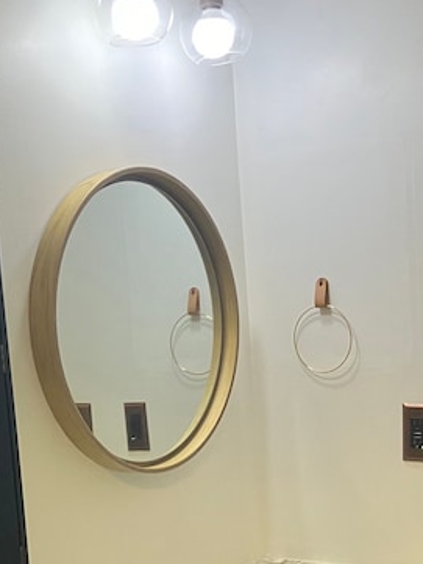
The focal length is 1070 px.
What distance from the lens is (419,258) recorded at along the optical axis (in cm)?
230

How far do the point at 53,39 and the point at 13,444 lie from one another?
83 cm

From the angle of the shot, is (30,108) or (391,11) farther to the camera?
(391,11)

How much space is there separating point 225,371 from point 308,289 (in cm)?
27

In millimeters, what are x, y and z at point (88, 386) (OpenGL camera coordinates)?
(-235, -198, -2013)

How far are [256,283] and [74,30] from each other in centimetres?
73

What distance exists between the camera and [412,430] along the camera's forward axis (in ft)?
7.56

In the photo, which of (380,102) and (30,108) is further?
(380,102)

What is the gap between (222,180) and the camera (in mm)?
2482

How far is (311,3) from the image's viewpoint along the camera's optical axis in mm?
2434

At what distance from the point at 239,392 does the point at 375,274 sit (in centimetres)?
42

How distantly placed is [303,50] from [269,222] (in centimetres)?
38

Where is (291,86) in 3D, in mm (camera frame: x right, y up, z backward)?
(176, 428, -2462)

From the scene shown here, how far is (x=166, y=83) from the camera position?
2.33 meters

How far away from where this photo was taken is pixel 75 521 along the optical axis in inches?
77.6

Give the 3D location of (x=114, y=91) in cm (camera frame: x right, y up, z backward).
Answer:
(-19, 37, -219)

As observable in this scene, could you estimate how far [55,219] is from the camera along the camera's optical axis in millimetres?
1993

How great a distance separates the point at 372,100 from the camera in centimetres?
236

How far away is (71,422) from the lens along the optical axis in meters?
1.94

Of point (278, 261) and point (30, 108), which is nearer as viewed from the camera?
point (30, 108)

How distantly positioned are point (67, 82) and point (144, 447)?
0.72m
